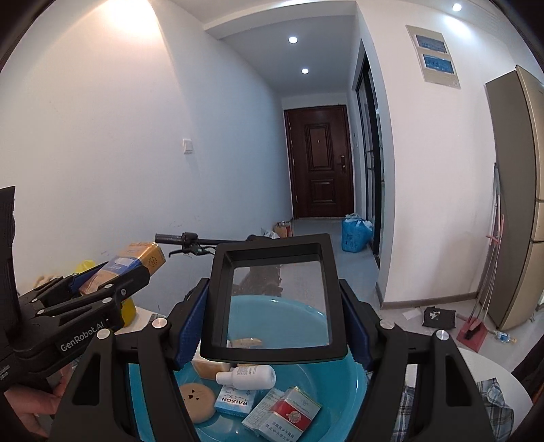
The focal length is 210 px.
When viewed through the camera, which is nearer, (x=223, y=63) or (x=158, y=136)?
(x=158, y=136)

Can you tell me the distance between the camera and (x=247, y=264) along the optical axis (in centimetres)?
12.0

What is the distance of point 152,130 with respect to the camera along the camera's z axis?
89.0cm

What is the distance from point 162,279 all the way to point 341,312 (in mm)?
1123

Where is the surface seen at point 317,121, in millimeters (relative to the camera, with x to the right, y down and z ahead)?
(871, -1979, 3520)

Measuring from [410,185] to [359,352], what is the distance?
136.0 cm

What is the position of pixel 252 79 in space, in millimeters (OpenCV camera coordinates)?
(-228, -1844, 2135)

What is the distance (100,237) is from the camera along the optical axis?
2.129 ft

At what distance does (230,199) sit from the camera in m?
1.751

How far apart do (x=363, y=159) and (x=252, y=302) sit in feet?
10.041

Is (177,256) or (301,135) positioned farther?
(301,135)

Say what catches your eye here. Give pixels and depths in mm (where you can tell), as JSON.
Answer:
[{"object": "red cigarette pack", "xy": [292, 414]}, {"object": "RAISON pack", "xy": [235, 402], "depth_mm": 223}, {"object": "white bottle", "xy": [248, 376], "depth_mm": 240}, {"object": "round tan compact", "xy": [195, 401]}, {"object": "black-framed square magnifier", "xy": [275, 292], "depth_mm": 108}, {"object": "fridge", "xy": [516, 190]}]

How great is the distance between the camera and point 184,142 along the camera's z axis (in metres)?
1.153

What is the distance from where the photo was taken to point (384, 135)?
121.2cm

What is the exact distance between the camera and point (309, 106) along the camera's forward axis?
3.466 metres

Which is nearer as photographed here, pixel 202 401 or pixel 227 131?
pixel 202 401

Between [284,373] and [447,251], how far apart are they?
1.489m

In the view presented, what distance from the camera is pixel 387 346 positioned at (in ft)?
0.187
